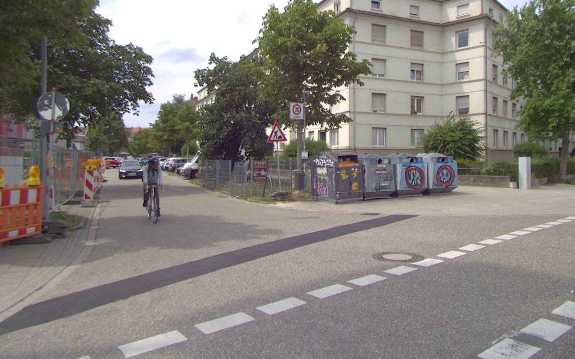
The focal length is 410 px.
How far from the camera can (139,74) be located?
2111 centimetres

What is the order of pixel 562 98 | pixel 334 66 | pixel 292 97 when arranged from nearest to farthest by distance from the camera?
1. pixel 334 66
2. pixel 292 97
3. pixel 562 98

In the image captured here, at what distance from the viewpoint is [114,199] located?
16991 mm

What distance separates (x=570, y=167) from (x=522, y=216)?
21343 mm

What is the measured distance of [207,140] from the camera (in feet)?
80.9

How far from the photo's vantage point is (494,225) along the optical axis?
29.1ft

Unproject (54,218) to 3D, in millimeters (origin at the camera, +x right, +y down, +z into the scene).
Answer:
(-5801, 928, 10111)

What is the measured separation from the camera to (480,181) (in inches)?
779

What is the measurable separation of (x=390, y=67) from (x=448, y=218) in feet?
94.2

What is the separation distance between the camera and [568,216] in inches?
407

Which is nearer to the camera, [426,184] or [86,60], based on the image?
[426,184]

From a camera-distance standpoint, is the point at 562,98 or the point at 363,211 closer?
the point at 363,211

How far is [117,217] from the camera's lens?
11.4 m

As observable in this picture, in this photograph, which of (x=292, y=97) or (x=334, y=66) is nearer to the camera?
(x=334, y=66)

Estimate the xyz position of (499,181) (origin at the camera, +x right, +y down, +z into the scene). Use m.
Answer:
(9.82, 0.08, 19.19)

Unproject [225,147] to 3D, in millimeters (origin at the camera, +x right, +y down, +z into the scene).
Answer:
(-3768, -1858, 24381)

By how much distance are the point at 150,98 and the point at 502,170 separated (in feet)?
61.5

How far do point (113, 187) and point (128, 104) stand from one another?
15.5ft

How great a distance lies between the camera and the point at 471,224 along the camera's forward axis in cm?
914

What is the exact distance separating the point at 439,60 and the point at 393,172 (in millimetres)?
28433

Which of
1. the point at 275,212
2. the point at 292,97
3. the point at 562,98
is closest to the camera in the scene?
the point at 275,212

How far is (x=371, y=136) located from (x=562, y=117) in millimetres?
15775

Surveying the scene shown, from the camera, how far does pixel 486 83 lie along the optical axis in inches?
1437
